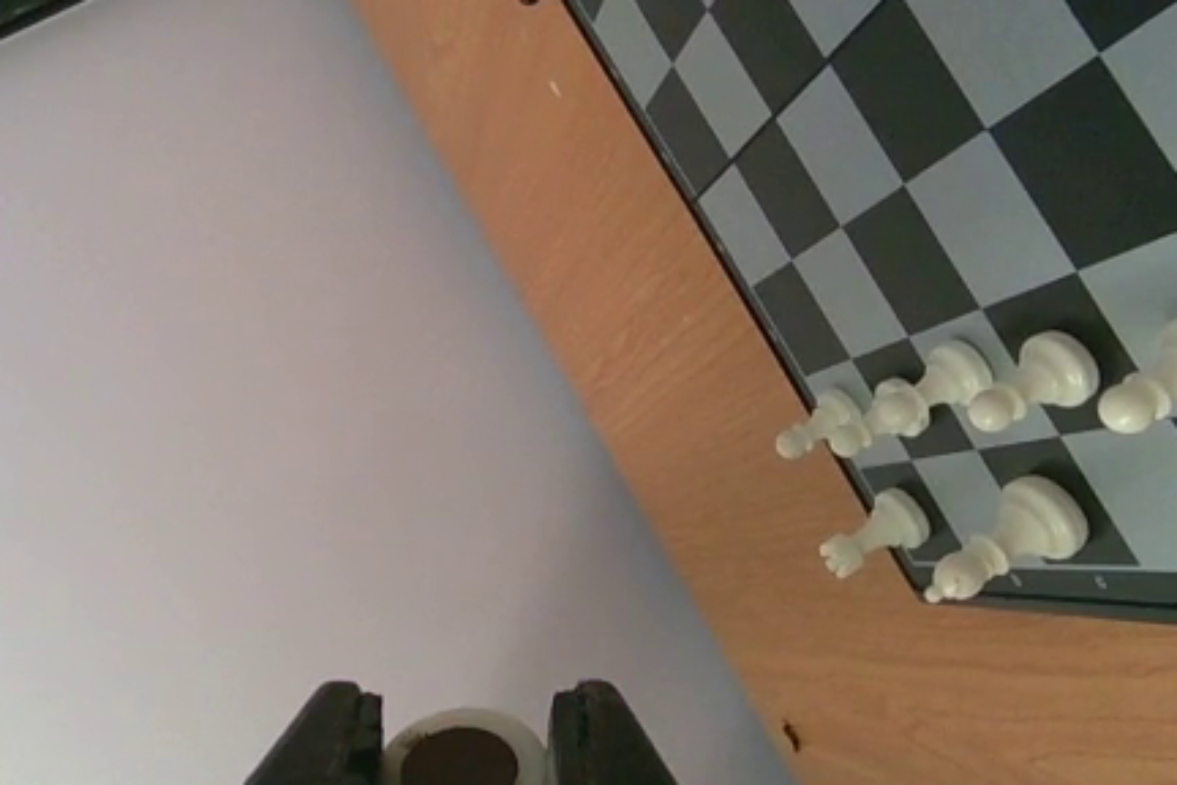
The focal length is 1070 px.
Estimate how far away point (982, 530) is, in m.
0.272
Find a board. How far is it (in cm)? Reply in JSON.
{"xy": [960, 25], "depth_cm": 19.5}
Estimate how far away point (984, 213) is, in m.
0.215
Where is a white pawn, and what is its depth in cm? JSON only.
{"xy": [1039, 521], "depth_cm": 23.4}
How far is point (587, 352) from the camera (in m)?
0.578
